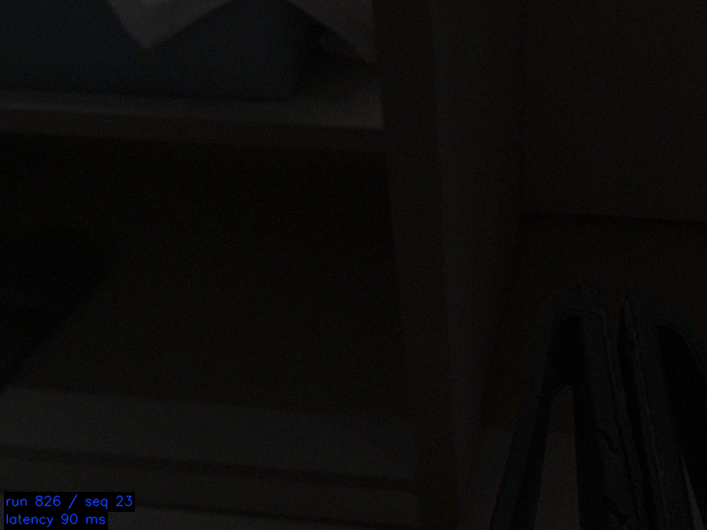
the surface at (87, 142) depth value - 52.2 inches
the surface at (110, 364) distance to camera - 39.6 inches
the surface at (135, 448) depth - 35.9 inches
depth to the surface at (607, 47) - 42.9 inches
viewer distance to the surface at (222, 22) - 25.0 inches
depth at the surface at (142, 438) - 36.2 inches
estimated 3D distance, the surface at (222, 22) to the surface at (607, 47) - 23.6 inches
